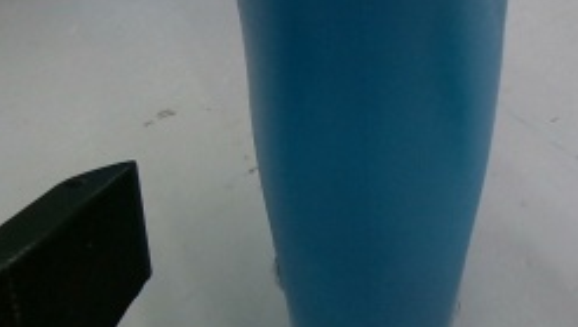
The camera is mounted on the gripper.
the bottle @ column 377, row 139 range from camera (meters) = 0.07
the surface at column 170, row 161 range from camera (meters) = 0.24
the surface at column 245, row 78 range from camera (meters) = 0.28
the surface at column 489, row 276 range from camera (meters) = 0.17
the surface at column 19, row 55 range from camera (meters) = 0.32
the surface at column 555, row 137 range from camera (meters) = 0.21
